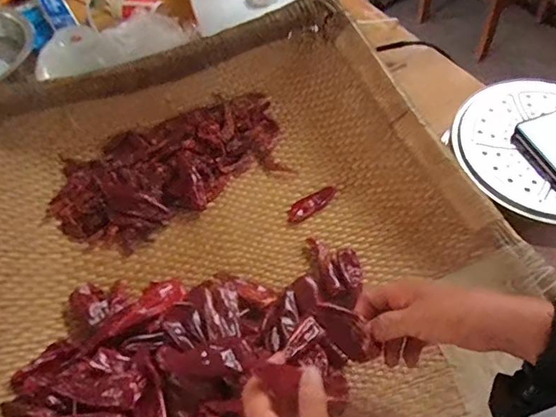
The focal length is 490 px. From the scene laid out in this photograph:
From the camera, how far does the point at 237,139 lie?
714mm

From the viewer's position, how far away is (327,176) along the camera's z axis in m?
0.689

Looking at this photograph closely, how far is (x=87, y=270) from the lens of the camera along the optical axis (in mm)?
637

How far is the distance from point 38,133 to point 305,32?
1.322 ft

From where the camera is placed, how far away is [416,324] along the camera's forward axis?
401 mm

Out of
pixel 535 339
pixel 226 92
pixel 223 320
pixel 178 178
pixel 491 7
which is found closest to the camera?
pixel 535 339

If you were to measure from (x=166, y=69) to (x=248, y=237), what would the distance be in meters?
0.253

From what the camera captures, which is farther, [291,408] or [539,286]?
[539,286]

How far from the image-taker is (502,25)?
209.1 centimetres

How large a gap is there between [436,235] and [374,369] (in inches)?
7.13

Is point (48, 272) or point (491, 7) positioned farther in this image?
point (491, 7)

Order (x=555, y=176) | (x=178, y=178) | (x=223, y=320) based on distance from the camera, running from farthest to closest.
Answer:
(x=178, y=178) > (x=555, y=176) > (x=223, y=320)

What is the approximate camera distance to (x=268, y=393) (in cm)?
38.6

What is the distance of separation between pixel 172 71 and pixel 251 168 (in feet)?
0.556

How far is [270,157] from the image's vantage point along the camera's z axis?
0.709m

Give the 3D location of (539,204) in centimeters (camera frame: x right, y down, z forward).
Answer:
(30.6, -0.5, 55.4)

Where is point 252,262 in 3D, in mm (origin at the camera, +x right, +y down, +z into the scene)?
(-32, 69, 624)

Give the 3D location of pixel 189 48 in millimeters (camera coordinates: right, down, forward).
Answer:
(-118, -215, 668)

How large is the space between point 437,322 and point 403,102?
0.333 metres

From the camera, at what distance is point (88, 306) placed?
1.920ft

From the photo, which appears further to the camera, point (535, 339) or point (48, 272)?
point (48, 272)

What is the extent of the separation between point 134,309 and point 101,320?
0.047 m

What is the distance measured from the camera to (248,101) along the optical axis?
738 millimetres
